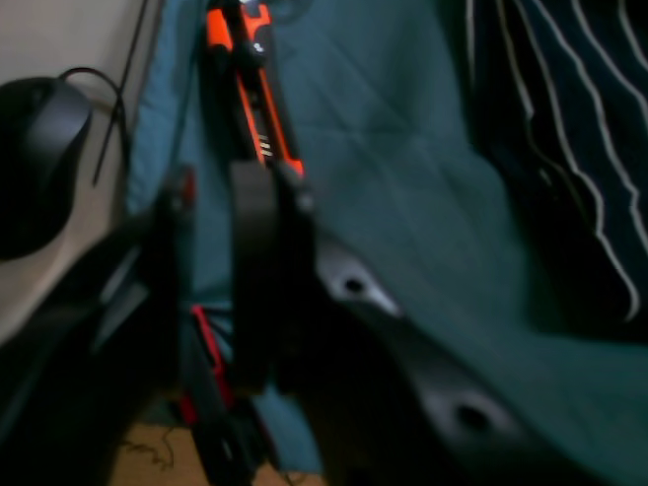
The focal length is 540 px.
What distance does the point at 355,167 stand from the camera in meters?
0.32

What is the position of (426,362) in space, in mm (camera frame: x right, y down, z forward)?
(12, 15, 70)

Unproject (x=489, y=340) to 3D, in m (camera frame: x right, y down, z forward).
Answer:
(0.087, 0.053, 0.307)

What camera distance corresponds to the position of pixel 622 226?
0.33m

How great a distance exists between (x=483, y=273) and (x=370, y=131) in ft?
0.34

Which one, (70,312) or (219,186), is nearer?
(70,312)

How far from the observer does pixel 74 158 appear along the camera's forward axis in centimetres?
28.1

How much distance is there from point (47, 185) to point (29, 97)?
0.05 metres

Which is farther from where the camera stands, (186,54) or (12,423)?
(186,54)

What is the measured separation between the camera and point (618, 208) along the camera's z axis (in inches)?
13.16

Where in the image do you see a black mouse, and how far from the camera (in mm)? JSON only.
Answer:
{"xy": [19, 162], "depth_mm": 254}

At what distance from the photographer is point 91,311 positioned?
7.4 centimetres

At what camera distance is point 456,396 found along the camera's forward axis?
0.07 metres

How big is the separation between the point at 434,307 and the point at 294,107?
5.58 inches

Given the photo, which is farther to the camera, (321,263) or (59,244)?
(59,244)

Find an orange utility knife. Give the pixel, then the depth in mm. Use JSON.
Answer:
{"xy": [250, 78], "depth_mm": 311}

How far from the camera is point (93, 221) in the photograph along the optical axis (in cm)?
28.4

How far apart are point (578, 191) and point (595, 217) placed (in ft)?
0.06

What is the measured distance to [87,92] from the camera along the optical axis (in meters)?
0.30
